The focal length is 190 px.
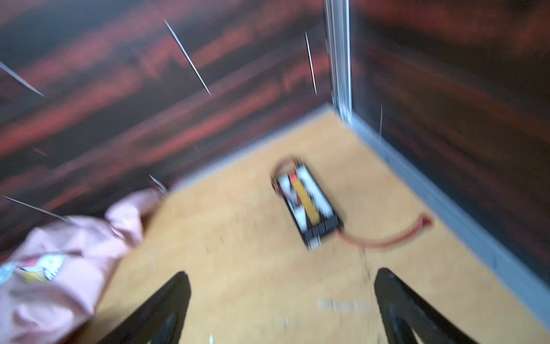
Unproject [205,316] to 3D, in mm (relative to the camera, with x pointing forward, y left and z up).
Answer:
(287, 113, -205)

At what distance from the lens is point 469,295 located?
21.3cm

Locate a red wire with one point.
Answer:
(387, 241)

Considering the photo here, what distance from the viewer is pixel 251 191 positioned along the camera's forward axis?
15.65 inches

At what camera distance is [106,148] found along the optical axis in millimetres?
392

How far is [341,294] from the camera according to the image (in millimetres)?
251

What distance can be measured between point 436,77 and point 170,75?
41.5cm

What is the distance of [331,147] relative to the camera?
1.296 feet

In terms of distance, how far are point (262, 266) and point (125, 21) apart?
402 mm

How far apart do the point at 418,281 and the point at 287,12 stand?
0.440 meters

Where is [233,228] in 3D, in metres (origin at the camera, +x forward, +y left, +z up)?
(0.360, 0.087, -0.101)

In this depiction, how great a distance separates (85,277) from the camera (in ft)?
1.157

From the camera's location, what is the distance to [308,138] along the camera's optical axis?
43.2 centimetres

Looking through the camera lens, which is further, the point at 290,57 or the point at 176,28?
the point at 290,57

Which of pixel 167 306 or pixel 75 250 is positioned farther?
pixel 75 250

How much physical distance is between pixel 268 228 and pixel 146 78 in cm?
32.7

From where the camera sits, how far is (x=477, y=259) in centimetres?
22.9

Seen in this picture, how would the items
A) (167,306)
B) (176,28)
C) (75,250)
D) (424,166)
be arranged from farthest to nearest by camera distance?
(75,250)
(424,166)
(176,28)
(167,306)
